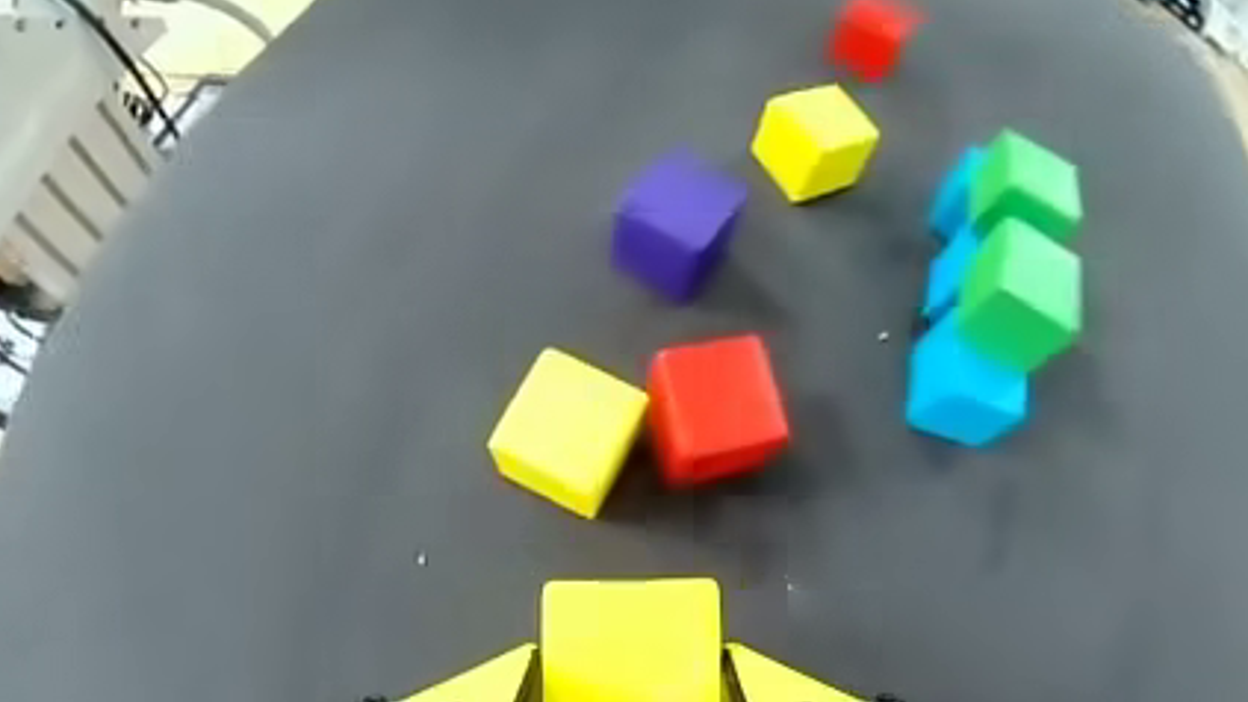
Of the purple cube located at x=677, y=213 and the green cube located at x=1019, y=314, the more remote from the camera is the purple cube.
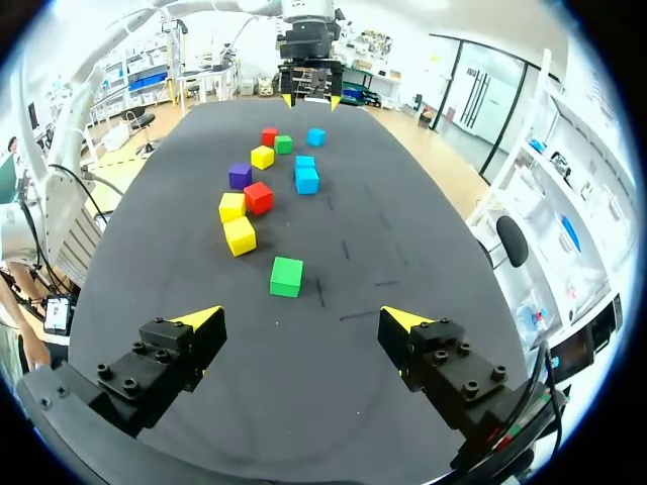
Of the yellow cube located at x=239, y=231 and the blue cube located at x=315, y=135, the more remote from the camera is the blue cube.
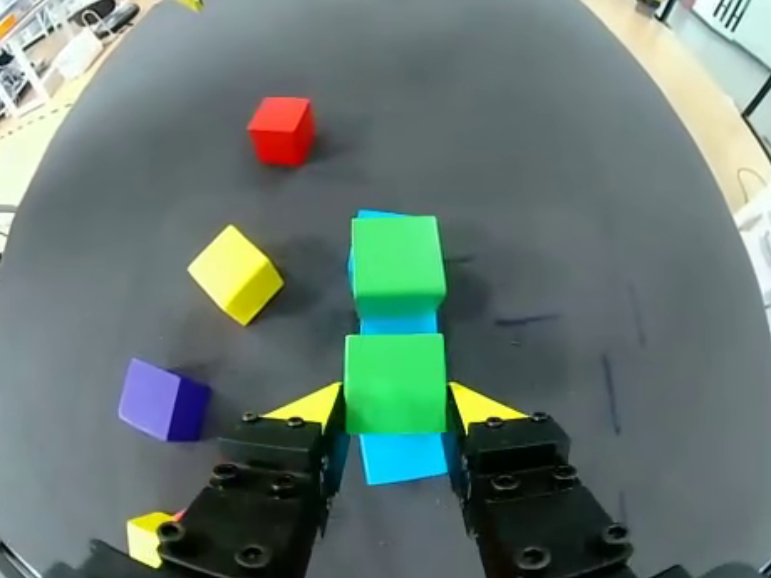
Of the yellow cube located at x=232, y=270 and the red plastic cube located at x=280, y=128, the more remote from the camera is the red plastic cube.
